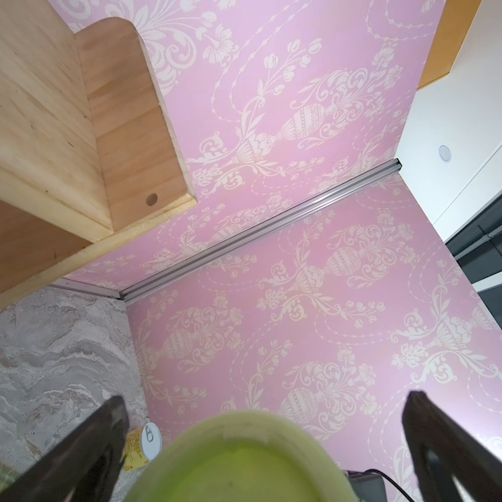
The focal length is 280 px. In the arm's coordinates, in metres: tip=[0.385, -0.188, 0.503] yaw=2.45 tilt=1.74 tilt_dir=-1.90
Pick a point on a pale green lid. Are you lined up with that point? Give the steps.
Pale green lid: pixel (238, 461)
Going straight down, the gripper lands at: (256, 411)
Gap right in the picture ~ 0.005 m (as if seen from straight overhead; perspective puts the point's pixel left of the landing spot)
Gap up in the picture ~ -0.011 m
Picture right, in the arm's axes = (cos(yaw), sin(yaw)) = (cos(2.45), sin(2.45)) = (-0.770, 0.638)
Picture up, in the arm's axes = (-sin(yaw), cos(yaw)) = (-0.638, -0.770)
Move = gap right * picture right + gap up * picture up = 0.005 * (-0.770, 0.638) + (-0.011) * (-0.638, -0.770) = (0.003, 0.012) m
Target = tip + move = (0.385, -0.188) + (0.003, 0.012) = (0.388, -0.176) m
Distance to move = sqrt(0.003**2 + 0.012**2) = 0.012 m
Lined up (within 0.02 m)? 0.012 < 0.02, so yes
